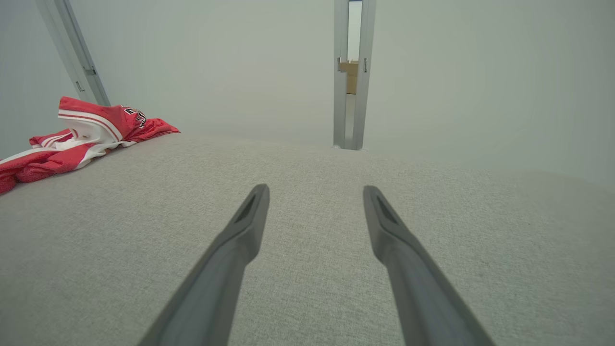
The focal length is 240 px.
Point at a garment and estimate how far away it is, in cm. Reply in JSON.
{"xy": [81, 139], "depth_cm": 45.4}
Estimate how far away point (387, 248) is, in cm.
8.1
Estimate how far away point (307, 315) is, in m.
0.19
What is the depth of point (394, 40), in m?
0.59
